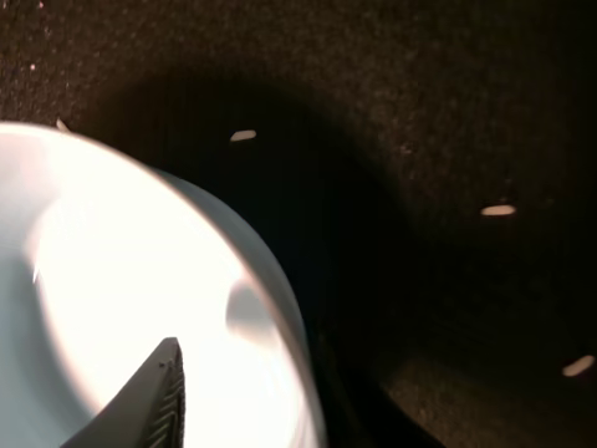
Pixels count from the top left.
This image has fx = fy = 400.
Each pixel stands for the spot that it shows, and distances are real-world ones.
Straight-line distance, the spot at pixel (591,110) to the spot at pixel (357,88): 4.8 cm.
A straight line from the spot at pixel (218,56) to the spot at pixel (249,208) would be 4.0 cm long.
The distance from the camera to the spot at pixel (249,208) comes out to 10.8 cm.
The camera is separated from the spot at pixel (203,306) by 11.3 cm.
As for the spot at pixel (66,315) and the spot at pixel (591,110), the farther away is the spot at pixel (66,315).
